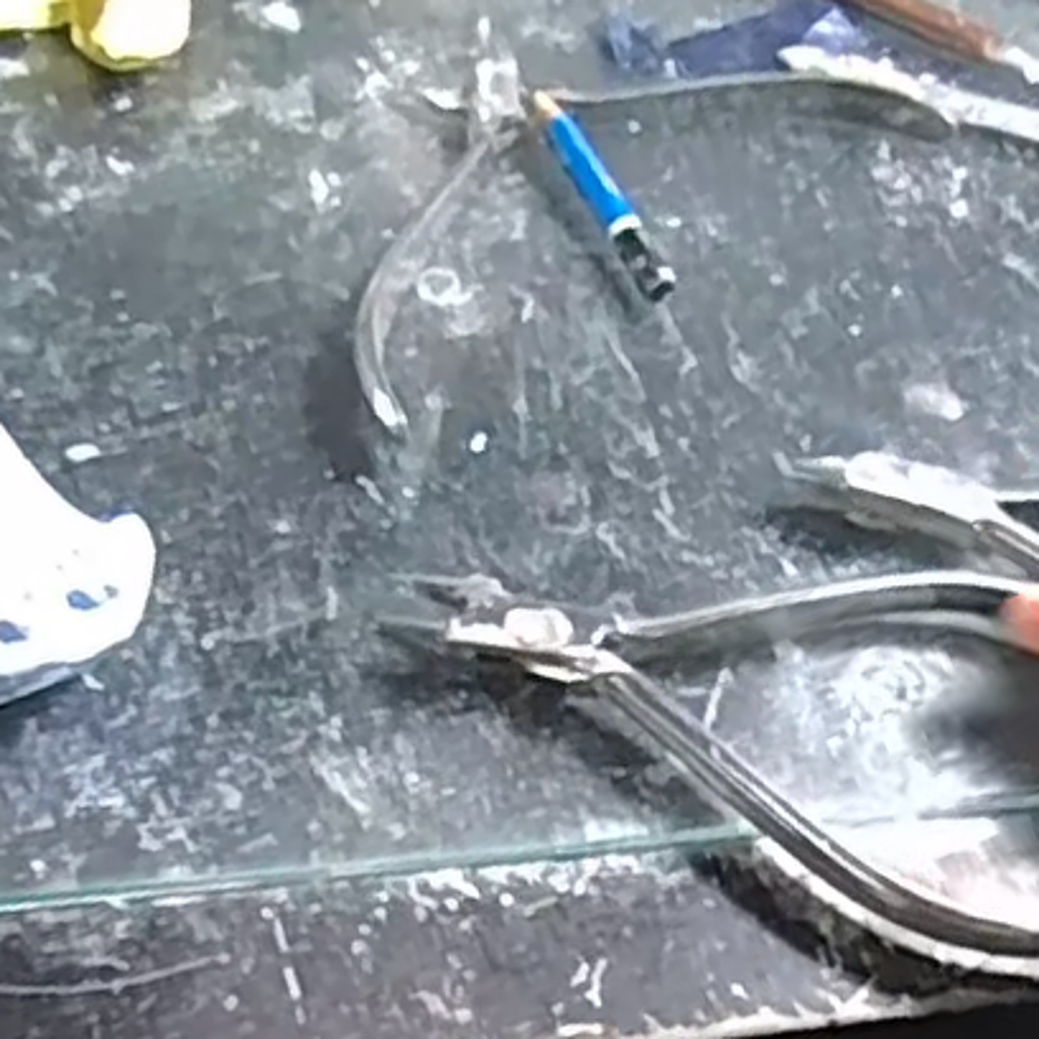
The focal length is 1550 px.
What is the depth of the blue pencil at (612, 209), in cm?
34.0
